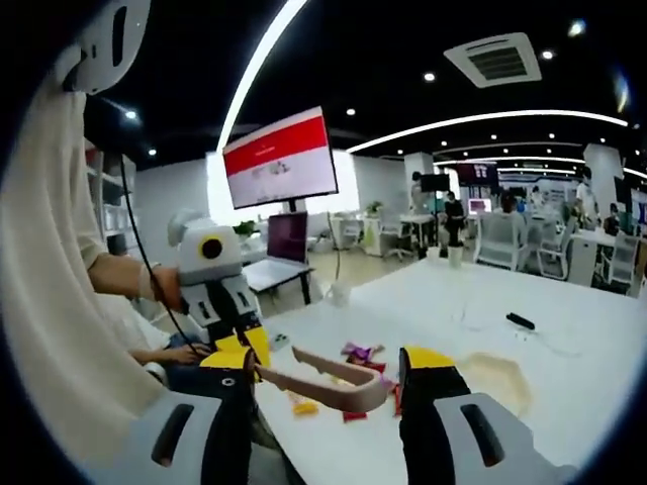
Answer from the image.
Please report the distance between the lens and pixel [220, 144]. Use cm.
roughly 328.9 centimeters
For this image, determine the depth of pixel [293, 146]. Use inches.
roughly 30.2 inches
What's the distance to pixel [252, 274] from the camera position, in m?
roughly 0.936 meters
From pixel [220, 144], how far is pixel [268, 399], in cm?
roughly 415.2 centimeters
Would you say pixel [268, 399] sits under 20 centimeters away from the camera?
no
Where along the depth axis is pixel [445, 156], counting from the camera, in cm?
roughly 540.5 centimeters
